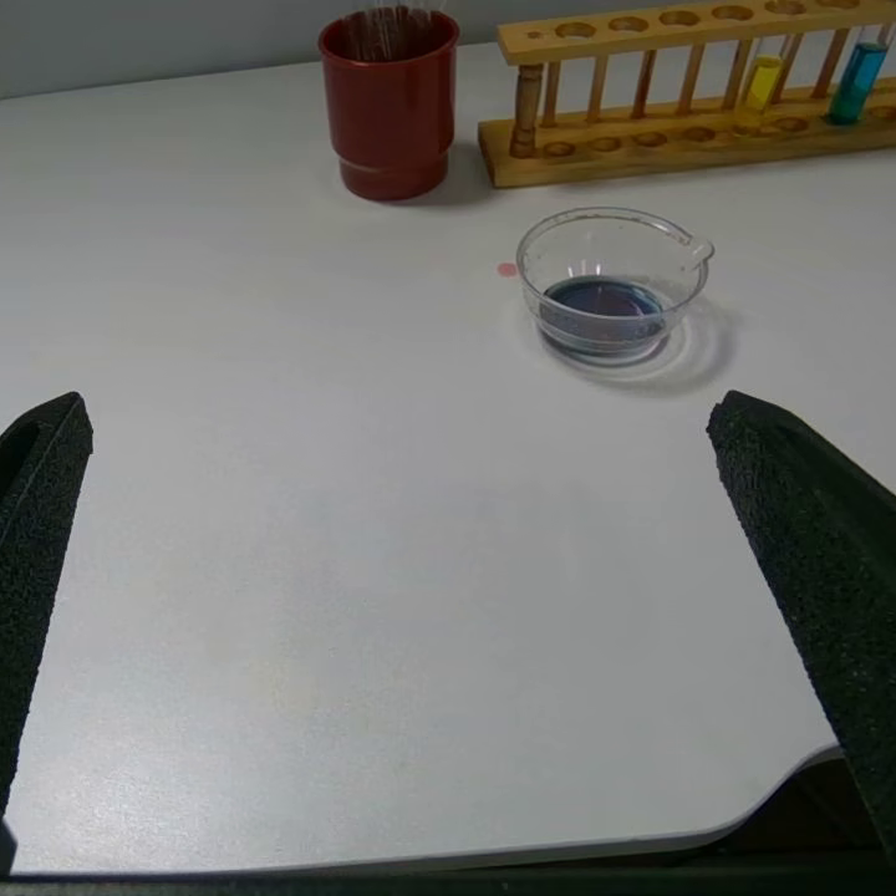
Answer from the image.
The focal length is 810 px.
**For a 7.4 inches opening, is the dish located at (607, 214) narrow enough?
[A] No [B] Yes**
B

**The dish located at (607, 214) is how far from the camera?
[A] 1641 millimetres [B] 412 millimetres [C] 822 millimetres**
B

